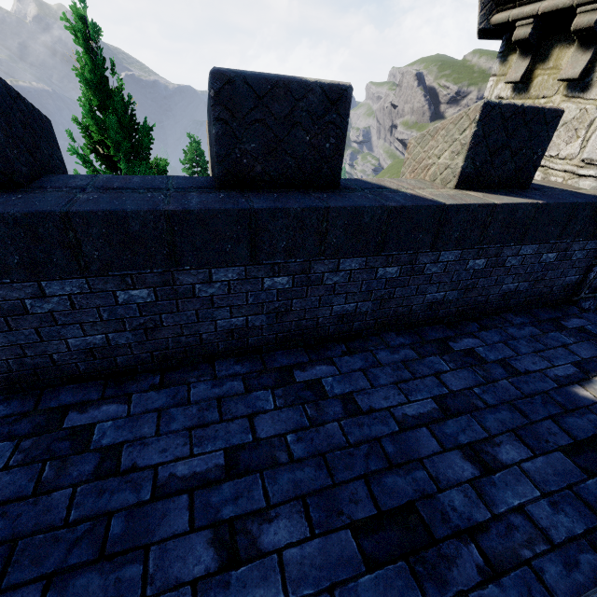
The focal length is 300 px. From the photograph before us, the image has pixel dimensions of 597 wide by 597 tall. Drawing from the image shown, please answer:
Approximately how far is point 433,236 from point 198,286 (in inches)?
103

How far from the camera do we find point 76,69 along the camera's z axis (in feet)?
23.2

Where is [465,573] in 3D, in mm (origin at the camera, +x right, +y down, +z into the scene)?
(1073, 1771, 1924)

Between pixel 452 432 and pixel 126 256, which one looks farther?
pixel 452 432

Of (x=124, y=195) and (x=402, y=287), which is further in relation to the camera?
(x=402, y=287)

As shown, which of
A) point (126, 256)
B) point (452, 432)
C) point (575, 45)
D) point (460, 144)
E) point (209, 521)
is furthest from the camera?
point (575, 45)

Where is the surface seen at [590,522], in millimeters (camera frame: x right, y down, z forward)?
(2167, 1668, 2219)

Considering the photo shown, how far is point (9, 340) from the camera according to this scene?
256 cm

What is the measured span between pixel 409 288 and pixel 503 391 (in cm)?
149

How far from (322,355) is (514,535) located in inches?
84.2

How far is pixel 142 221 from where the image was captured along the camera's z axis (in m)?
2.38

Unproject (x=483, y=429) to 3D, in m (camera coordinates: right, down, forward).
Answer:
(1.75, 1.24, 2.82)

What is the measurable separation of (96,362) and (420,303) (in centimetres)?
377

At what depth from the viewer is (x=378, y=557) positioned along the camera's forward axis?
197 centimetres

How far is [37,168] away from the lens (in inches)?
113

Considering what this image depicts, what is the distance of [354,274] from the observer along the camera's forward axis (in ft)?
10.9

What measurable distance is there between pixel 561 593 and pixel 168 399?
3177 millimetres

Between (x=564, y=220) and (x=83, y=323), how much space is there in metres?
5.71

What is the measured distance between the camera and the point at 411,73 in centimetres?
7681

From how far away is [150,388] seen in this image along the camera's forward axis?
9.77ft

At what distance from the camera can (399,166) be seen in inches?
2862

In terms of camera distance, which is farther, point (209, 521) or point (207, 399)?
point (207, 399)

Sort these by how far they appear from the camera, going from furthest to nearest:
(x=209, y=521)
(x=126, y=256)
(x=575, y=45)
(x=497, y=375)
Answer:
(x=575, y=45), (x=497, y=375), (x=126, y=256), (x=209, y=521)
